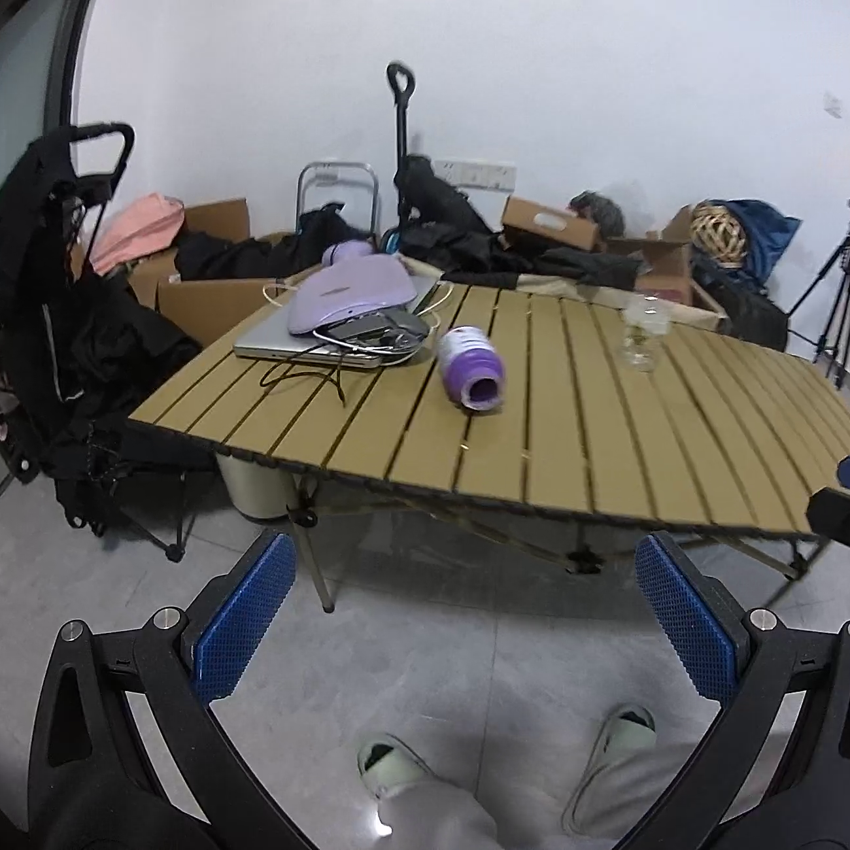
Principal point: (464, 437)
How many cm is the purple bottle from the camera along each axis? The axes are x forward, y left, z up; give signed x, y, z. [39.1, -0.8, 5.0]
